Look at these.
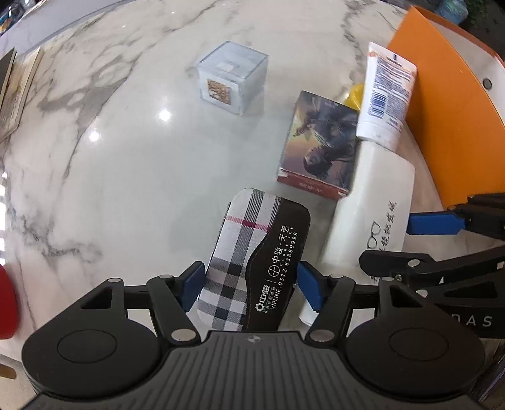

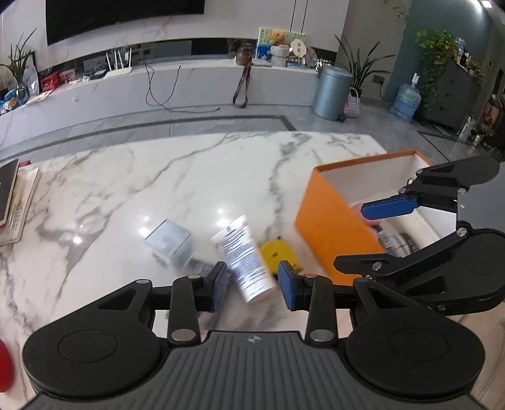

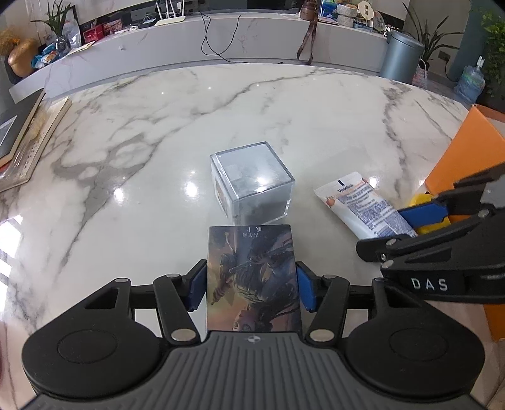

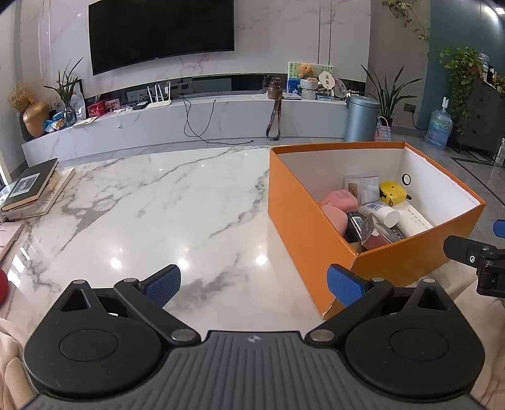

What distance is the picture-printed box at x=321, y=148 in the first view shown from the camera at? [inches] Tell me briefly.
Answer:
Its depth is about 6.9 inches.
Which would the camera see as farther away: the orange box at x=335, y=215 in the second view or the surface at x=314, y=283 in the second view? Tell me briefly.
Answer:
The orange box at x=335, y=215 in the second view is more distant.
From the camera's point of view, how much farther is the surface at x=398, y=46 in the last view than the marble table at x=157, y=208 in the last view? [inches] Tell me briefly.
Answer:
Depth difference is 43.2 inches.
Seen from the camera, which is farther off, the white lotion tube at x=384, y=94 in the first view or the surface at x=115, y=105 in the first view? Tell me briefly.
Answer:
The surface at x=115, y=105 in the first view is the more distant one.
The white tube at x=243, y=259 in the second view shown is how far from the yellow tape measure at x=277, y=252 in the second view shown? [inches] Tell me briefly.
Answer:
It's about 2.0 inches.
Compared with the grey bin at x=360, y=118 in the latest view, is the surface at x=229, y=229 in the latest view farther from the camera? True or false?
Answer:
false
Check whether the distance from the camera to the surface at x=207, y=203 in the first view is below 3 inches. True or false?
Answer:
false
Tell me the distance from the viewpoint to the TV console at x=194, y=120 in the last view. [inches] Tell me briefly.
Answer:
About 64.3 inches.
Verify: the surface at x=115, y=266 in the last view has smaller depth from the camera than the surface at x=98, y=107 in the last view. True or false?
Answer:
true
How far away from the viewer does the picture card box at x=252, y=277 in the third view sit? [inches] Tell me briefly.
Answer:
Depth: 5.3 inches.
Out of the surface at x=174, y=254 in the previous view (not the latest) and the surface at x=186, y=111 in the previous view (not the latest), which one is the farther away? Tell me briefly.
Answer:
The more distant is the surface at x=186, y=111 in the previous view (not the latest).
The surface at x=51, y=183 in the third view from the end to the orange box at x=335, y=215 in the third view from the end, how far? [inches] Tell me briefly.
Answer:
roughly 21.7 inches
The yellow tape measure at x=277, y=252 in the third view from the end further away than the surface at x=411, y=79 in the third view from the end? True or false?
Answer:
false
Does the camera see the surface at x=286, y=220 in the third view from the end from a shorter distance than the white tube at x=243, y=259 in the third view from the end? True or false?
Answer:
false
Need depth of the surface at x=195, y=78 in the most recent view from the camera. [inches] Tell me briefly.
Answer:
Depth: 65.7 inches.
